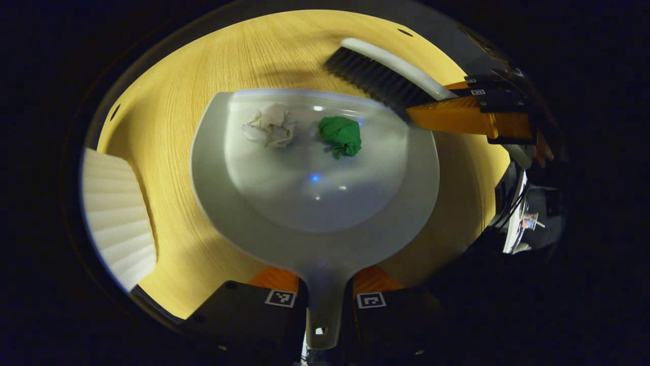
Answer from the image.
Depth comparison of the spot at (392, 155) and the spot at (384, 292): the farther is the spot at (392, 155).
Depth comparison of the spot at (378, 294) and the spot at (392, 153): the farther is the spot at (392, 153).
The vector from the spot at (236, 111) to the spot at (384, 292) has a length of 20.4 centimetres.
distance from the dustpan at (315, 214) to the spot at (392, 155) is roughly 10.3 centimetres
From the viewpoint of this photo, the dustpan at (315, 214) is 14.7 centimetres away.
The photo places the spot at (236, 111) at a depth of 12.8 centimetres.
Looking through the camera, the spot at (288, 186) is about 14.5 centimetres away.
The range from the camera to the spot at (345, 176) is 15.3 centimetres.
